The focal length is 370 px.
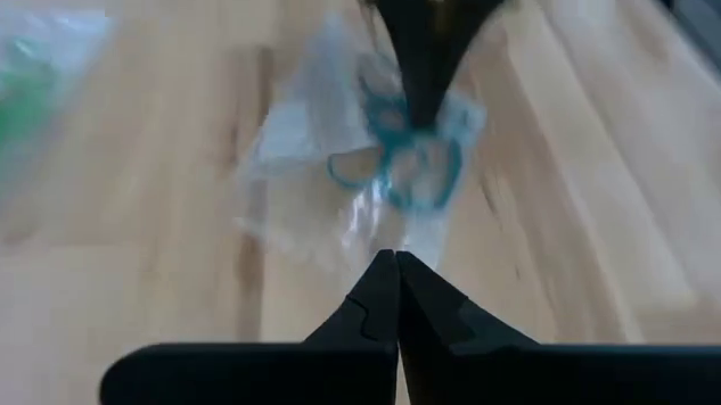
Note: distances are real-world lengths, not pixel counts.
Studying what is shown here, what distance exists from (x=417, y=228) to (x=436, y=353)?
0.126m

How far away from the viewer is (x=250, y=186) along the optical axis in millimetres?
186

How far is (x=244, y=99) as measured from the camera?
8.50 inches

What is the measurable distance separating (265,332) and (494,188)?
0.144m

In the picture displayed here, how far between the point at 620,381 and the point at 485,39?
29.9 cm

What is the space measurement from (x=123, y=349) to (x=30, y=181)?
0.095m

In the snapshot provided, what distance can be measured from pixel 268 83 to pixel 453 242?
145 millimetres

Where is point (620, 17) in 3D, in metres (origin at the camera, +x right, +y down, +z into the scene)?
(0.241, -0.172, 0.339)

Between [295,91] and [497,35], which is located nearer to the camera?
[295,91]

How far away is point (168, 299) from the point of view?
15.1 centimetres

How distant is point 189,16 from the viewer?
0.247 m

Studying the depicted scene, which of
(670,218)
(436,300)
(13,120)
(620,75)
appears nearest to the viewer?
(436,300)

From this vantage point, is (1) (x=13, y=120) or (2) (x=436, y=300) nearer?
(2) (x=436, y=300)

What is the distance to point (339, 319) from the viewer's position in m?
0.065

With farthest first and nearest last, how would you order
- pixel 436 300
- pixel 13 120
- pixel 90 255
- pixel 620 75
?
pixel 620 75, pixel 13 120, pixel 90 255, pixel 436 300

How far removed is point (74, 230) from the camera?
6.32 inches

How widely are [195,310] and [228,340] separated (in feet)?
0.063

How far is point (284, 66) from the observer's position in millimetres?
236

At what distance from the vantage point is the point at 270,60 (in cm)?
23.7

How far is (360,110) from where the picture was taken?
8.88 inches

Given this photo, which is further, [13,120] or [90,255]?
[13,120]

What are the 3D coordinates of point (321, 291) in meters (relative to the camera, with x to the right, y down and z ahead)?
(-0.017, 0.040, 0.163)

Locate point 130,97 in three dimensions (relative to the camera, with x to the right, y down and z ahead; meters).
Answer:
(-0.127, -0.058, 0.204)
